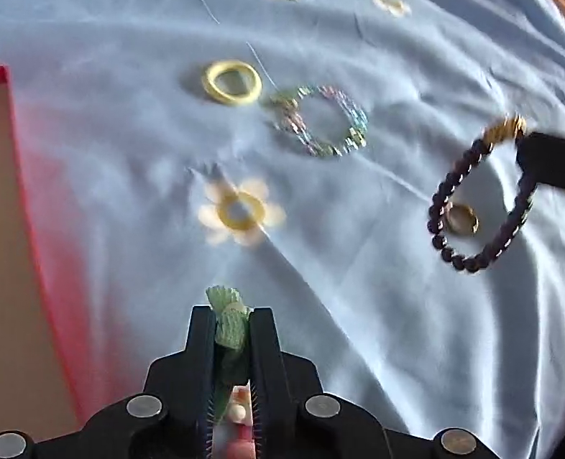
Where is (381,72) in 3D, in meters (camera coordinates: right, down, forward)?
(0.080, -0.122, 0.329)

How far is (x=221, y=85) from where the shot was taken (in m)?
0.283

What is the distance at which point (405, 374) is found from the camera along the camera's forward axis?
190mm

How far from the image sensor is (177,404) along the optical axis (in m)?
0.083

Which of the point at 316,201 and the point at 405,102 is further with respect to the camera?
the point at 405,102

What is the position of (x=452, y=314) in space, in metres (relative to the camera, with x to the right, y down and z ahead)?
(0.088, 0.044, 0.215)

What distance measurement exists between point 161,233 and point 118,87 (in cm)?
11.7

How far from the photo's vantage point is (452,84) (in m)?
0.346

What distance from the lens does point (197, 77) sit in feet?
0.929

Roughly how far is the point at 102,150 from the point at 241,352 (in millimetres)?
175

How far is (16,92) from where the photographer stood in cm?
24.9

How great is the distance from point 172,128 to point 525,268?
23.1 cm

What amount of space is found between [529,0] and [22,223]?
2.270ft

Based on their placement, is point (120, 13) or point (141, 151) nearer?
point (141, 151)

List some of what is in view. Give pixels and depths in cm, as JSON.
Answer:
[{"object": "green-and-pink clip", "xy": [231, 340], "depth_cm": 11.3}, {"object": "tray", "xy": [13, 199], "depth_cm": 20.5}]

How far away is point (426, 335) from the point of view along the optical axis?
0.672 feet

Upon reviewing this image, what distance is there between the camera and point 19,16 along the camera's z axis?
0.280 m

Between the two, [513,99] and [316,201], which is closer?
[316,201]
